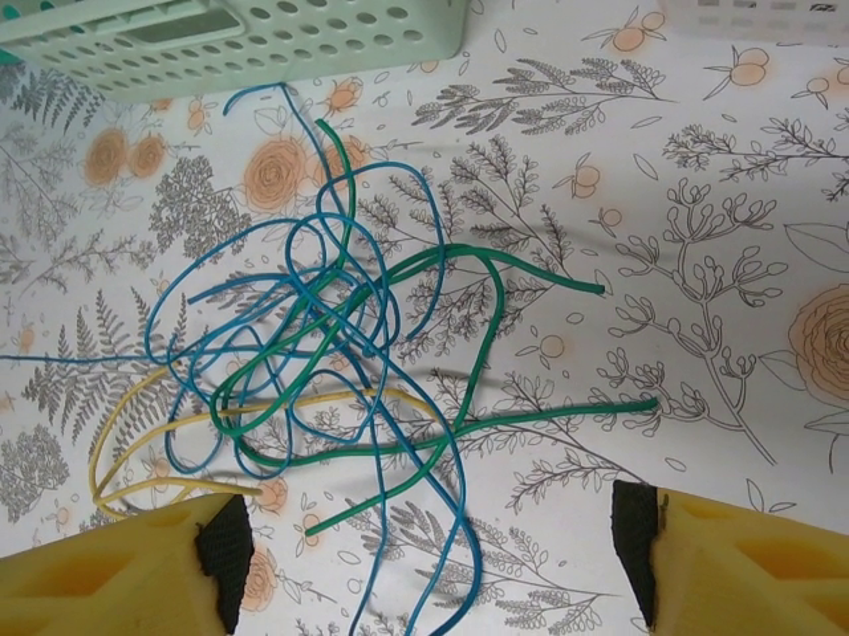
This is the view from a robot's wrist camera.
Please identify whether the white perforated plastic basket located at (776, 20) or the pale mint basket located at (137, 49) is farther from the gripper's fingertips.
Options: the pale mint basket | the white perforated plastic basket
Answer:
the pale mint basket
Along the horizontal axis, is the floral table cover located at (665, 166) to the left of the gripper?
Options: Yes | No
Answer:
No
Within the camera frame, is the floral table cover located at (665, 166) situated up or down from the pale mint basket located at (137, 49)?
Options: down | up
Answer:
down
